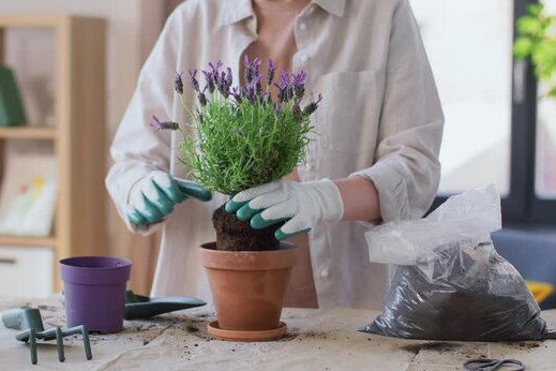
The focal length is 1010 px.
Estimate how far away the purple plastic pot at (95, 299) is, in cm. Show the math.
Opposite edges: (95, 256), (95, 332)
Real span ≈ 11.8 cm
Span in the image = 332 - 256 = 76 px
Distance = focal length × real span / span in the image = 1010 × 11.8 / 76 = 156.8 cm
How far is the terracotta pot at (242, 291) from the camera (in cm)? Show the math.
Opposite edges: (201, 258), (295, 258)
Real span ≈ 14.2 cm
Span in the image = 295 - 201 = 94 px
Distance = focal length × real span / span in the image = 1010 × 14.2 / 94 = 152.6 cm
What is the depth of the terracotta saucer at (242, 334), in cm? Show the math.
Opposite edges: (206, 330), (287, 331)
Real span ≈ 12.2 cm
Span in the image = √((287 - 206)² + (331 - 330)²) = 81 px
Distance = focal length × real span / span in the image = 1010 × 12.2 / 81 = 152.1 cm
